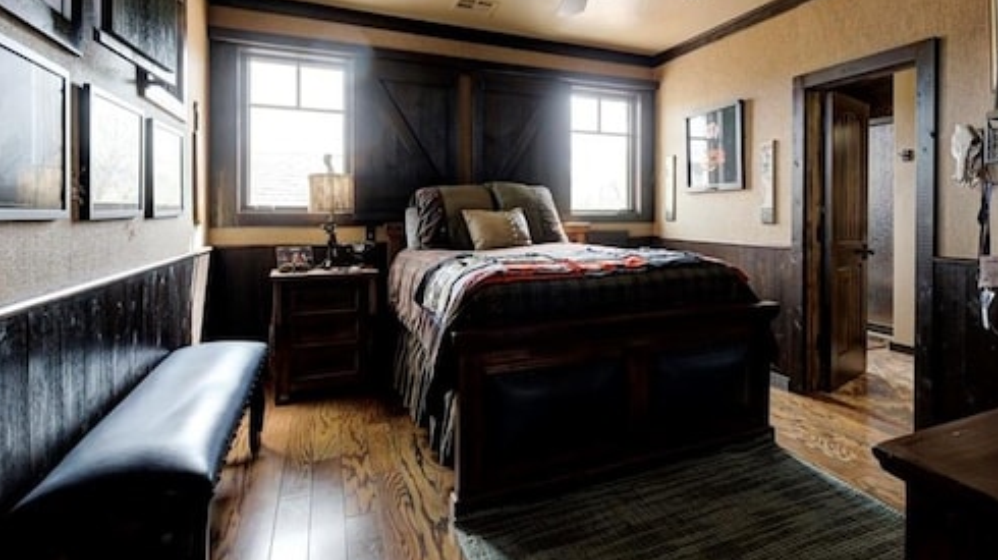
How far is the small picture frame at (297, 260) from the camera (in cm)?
376.4
